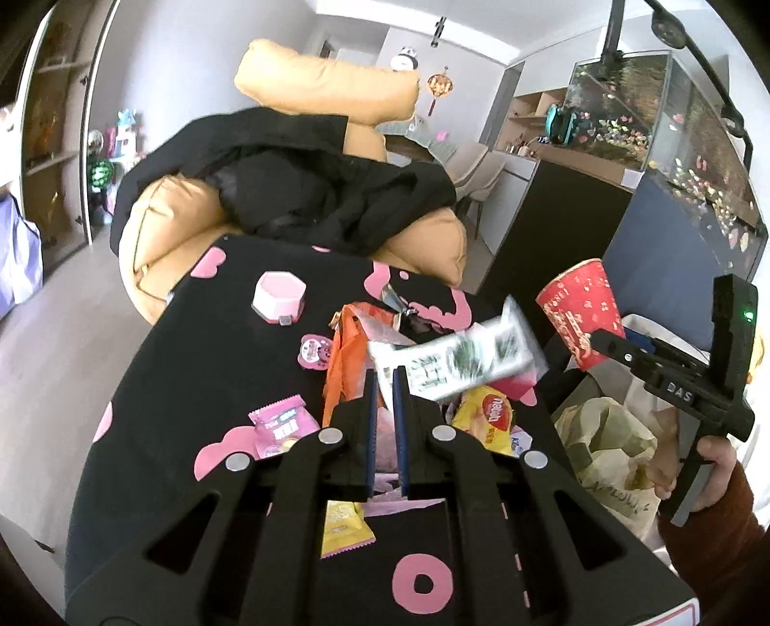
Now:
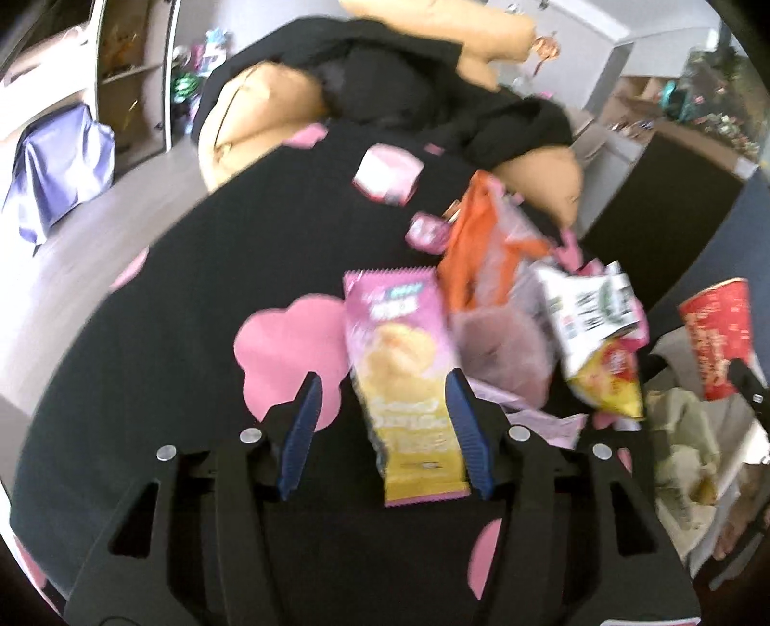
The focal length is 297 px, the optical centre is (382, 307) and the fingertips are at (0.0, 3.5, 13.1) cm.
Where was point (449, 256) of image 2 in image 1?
[327, 379]
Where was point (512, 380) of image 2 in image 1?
[390, 464]
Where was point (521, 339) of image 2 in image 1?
[388, 432]
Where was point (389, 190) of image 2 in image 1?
[281, 316]
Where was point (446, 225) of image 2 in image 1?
[328, 344]
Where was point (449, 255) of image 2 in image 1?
[328, 378]
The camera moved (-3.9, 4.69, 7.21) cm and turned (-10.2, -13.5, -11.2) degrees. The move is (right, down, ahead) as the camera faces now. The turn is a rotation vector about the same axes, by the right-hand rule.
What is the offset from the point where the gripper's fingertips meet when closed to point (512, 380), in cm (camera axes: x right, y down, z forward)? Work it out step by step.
Same point in image 1: (390, 464)
Lens distortion: too large to triangulate
Estimated depth: about 16.3 cm
Right of the camera: about 7.9 cm
Down from the camera: about 4.4 cm
Offset = (right, down, depth) - fingertips = (7.9, 4.4, 16.3) - (0.0, 3.5, 13.1) = (7.9, 0.9, 3.2) cm
Between the fingers? no
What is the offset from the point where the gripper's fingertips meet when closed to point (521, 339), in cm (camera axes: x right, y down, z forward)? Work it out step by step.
Same point in image 1: (388, 432)
Lens distortion: too large to triangulate
Estimated depth: about 16.5 cm
Right of the camera: about 8.5 cm
Down from the camera: about 1.9 cm
Offset = (right, down, depth) - fingertips = (8.5, 1.9, 16.5) - (0.0, 3.5, 13.1) = (8.5, -1.6, 3.4) cm
Between the fingers? no
